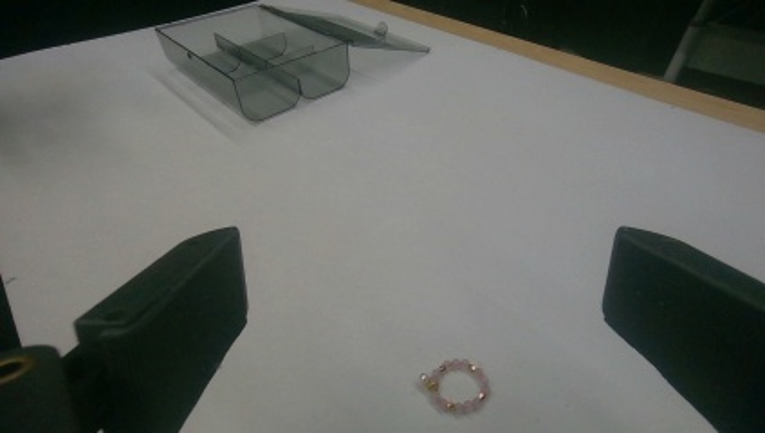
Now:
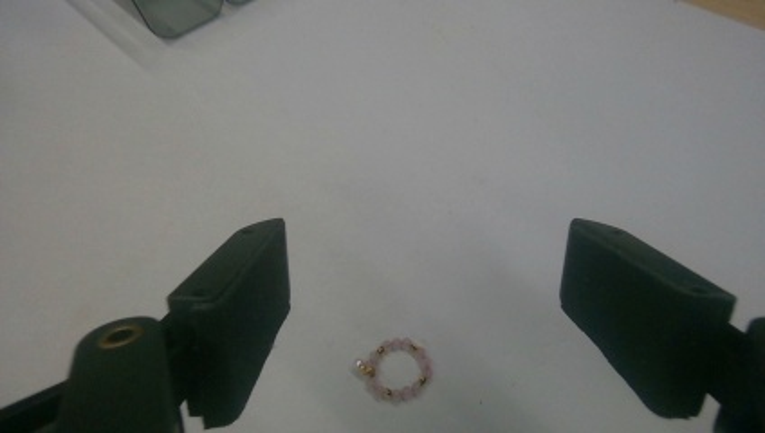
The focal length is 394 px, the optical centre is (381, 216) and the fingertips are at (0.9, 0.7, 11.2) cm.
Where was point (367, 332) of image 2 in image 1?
[428, 352]
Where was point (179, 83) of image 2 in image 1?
[262, 154]
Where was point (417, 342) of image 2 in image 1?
[475, 364]
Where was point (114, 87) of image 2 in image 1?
[208, 155]
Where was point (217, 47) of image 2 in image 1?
[293, 129]
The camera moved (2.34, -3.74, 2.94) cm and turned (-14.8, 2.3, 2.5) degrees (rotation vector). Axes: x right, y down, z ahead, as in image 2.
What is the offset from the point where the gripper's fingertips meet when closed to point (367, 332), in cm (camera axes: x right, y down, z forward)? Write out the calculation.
Same point in image 1: (428, 352)
Lens distortion: small
Without the rotation = (428, 352) rotated by (14.8, -2.3, -2.5) degrees = (413, 243)
Shift in y = 243 - 332 = -89 px
Pixels from centre = 243 - 216 = 27 px
Depth = (focal length * move down - pixels from centre * move ahead) / shift = (394 * (-3.74) - 27 * 2.94) / (-89) = (-1473.56 - 79.38) / (-89) = -1552.94 / (-89) = 17.4 cm
Right of the camera = (x - centre x) * depth / focal length = (367 - 381) * 17.4 / 394 = -0.6 cm
Down from the camera = (y - centre y) * depth / focal length = (332 - 216) * 17.4 / 394 = 5.1 cm
From the fingertips = (right, down, depth) - fingertips = (-0.6, 5.1, 17.4) - (0.9, 0.7, 11.2) = (-1.5, 4.4, 6.2) cm
Between the fingers? no
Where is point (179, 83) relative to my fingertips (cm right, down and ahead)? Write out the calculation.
Same point in image 1: (262, 154)
Lens distortion: small
Without the rotation = (262, 154) rotated by (14.8, -2.3, -2.5) degrees = (229, 47)
Shift in x = 229 - 179 = 50 px
Pixels from centre = 229 - 381 = -152 px
Depth = (focal length * move right - pixels from centre * move ahead) / shift = (394 * 2.34 - (-152) * 2.94) / 50 = (921.96 - (-446.88)) / 50 = 1368.84 / 50 = 27.4 cm
Right of the camera ≈ -14.2 cm
Down from the camera ≈ -9.3 cm
From the fingertips = (right, down, depth) - fingertips = (-14.2, -9.3, 27.4) - (0.9, 0.7, 11.2) = (-15.1, -10.0, 16.2) cm
Between the fingers? no
